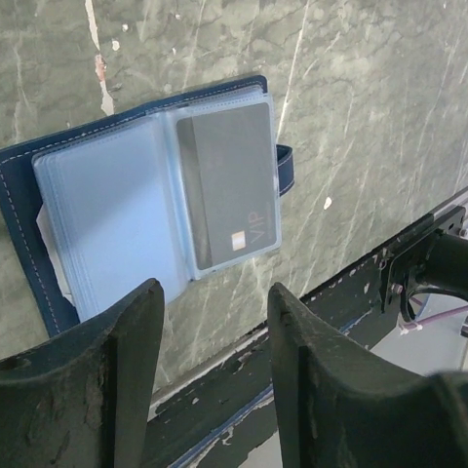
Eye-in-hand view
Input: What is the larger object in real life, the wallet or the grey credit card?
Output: the wallet
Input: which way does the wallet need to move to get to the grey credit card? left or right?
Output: right
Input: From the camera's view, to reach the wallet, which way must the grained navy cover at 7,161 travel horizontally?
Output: right
